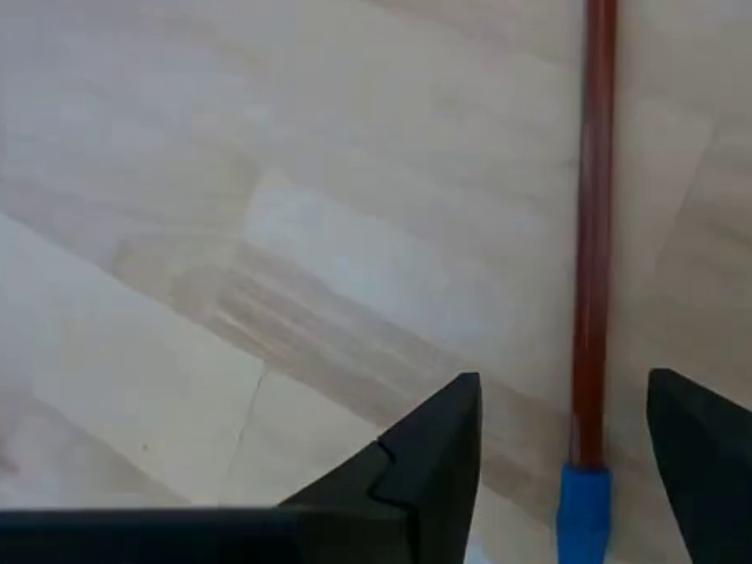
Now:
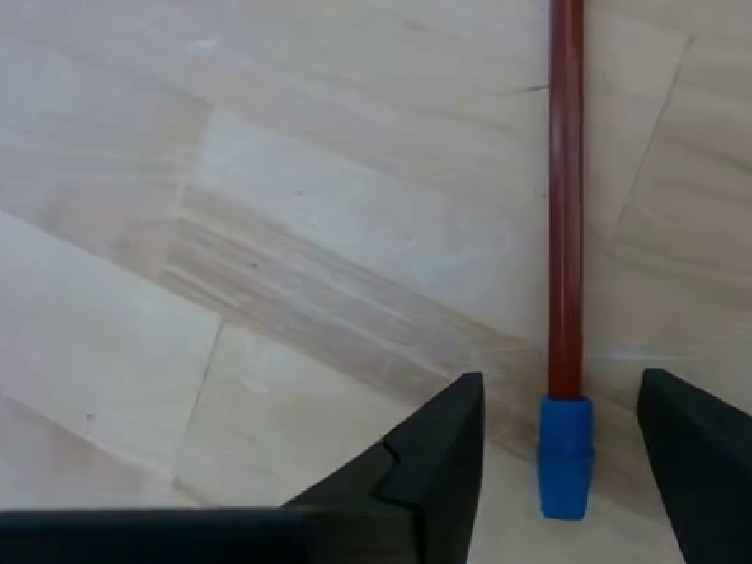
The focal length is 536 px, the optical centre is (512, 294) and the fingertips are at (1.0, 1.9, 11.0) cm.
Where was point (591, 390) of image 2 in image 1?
[610, 456]
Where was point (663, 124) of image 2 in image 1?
[690, 203]
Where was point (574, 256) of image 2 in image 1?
[599, 308]
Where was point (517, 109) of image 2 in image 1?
[548, 184]
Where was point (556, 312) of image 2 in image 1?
[579, 366]
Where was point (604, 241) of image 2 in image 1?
[624, 311]
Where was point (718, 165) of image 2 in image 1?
[740, 246]
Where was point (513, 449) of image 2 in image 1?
[534, 512]
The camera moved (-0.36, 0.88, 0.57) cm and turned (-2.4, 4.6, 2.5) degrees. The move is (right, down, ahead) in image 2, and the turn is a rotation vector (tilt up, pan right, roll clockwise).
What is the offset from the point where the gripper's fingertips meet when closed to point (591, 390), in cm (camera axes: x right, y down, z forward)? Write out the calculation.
In image 1: (610, 456)
Lens distortion: small
With the camera's turn undone = (610, 456) rotated by (2.4, -4.6, -2.5) degrees = (572, 427)
Parallax in y = 427 - 390 = 37 px
Pixels from centre = 427 - 294 = 133 px
Depth = (focal length * move down - pixels from centre * move ahead) / parallax = (536 * 0.88 - 133 * 0.57) / 37 = (471.68 - 75.81) / 37 = 395.87 / 37 = 10.7 cm
Right of the camera = (x - centre x) * depth / focal length = (591 - 512) * 10.7 / 536 = 1.6 cm
Down from the camera = (y - centre y) * depth / focal length = (390 - 294) * 10.7 / 536 = 1.9 cm
Offset = (right, down, depth) - fingertips = (1.6, 1.9, 10.7) - (1.0, 1.9, 11.0) = (0.6, 0.0, -0.3) cm
Between the fingers? yes
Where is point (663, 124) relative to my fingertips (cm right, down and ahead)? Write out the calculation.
In image 1: (690, 203)
Lens distortion: small
With the camera's turn undone = (690, 203) rotated by (2.4, -4.6, -2.5) degrees = (640, 175)
Parallax in y = 175 - 124 = 51 px
Pixels from centre = 175 - 294 = -119 px
Depth = (focal length * move down - pixels from centre * move ahead) / parallax = (536 * 0.88 - (-119) * 0.57) / 51 = (471.68 - (-67.83)) / 51 = 539.51 / 51 = 10.6 cm
Right of the camera = (x - centre x) * depth / focal length = (663 - 512) * 10.6 / 536 = 3.0 cm
Down from the camera = (y - centre y) * depth / focal length = (124 - 294) * 10.6 / 536 = -3.4 cm
Offset = (right, down, depth) - fingertips = (3.0, -3.4, 10.6) - (1.0, 1.9, 11.0) = (2.0, -5.3, -0.4) cm
Between the fingers? no
